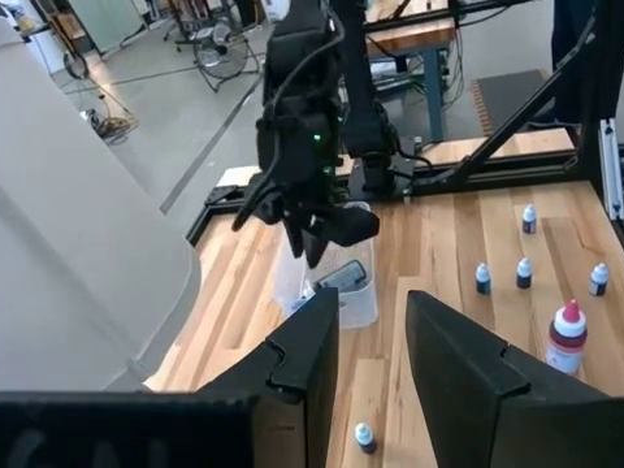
1. From where this photo was taken, how far away is the spot at pixel (519, 391)? No need to be exact. Reply in plain English.
From the look of it, the spot at pixel (519, 391) is 0.06 meters from the camera.
2. How do the spot at pixel (420, 92) and the spot at pixel (295, 421) compare, which is closer to the camera? Reply in plain English.
In this photo, of the spot at pixel (420, 92) and the spot at pixel (295, 421), the one closer to the camera is the spot at pixel (295, 421).
3. Of the spot at pixel (415, 144) and the spot at pixel (579, 302), which is a longer way from the camera? Reply in plain English.
Of the spot at pixel (415, 144) and the spot at pixel (579, 302), the more distant from the viewpoint is the spot at pixel (415, 144).
4. From the camera's point of view, is the spot at pixel (434, 21) more than 1 meter away?
Yep.
5. Give the 3D distance separating the spot at pixel (51, 198) and the spot at pixel (434, 21). No need to be exact. Reply in plain English.
Straight-line distance, the spot at pixel (51, 198) to the spot at pixel (434, 21): 1.75 meters.
6. Estimate depth: the spot at pixel (51, 198). No need to be exact. Reply in plain English.
The distance between the lens and the spot at pixel (51, 198) is 0.25 meters.
7. Not the pixel distance, the real one: how far is the spot at pixel (519, 391) from the spot at pixel (420, 92)? No need to be exact. Reply in plain English.
The straight-line distance between the spot at pixel (519, 391) and the spot at pixel (420, 92) is 3.11 meters.
